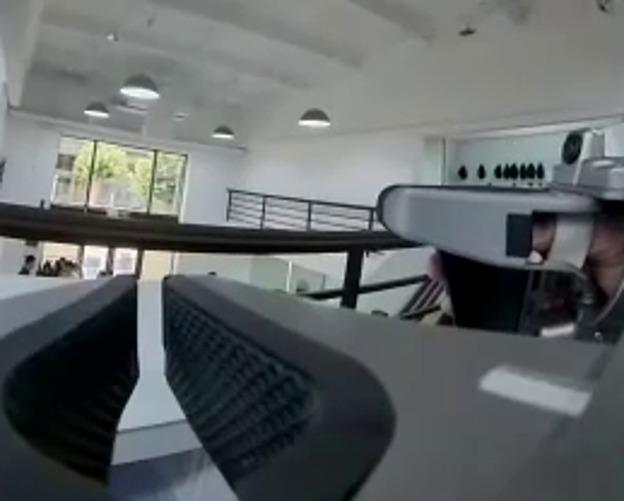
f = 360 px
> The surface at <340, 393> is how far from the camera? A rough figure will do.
7 centimetres
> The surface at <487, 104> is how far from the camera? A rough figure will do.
488 centimetres
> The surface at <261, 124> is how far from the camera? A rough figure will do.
550 centimetres
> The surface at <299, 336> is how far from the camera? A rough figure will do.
9 centimetres
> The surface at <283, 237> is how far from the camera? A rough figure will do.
122 centimetres
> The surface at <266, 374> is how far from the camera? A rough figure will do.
8 centimetres
